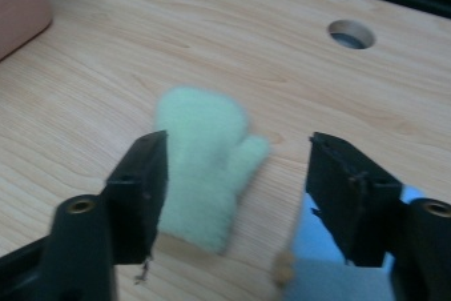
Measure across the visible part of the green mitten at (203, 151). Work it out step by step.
Physical size: about 10.2 cm
Opposite edges: (169, 234), (226, 97)
Size in pixels = sqrt((226 - 169)^2 + (234 - 97)^2) = 148 px
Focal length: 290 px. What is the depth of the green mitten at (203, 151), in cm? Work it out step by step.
Distance = focal length * physical size / size in pixels = 290 * 10.2 / 148 = 20.0 cm
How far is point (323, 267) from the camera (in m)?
0.164
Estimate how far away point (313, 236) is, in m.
0.178
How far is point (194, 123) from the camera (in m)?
0.203
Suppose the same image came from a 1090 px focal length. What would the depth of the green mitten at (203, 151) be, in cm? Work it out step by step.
Distance = focal length * physical size / size in pixels = 1090 * 10.2 / 148 = 75.1 cm
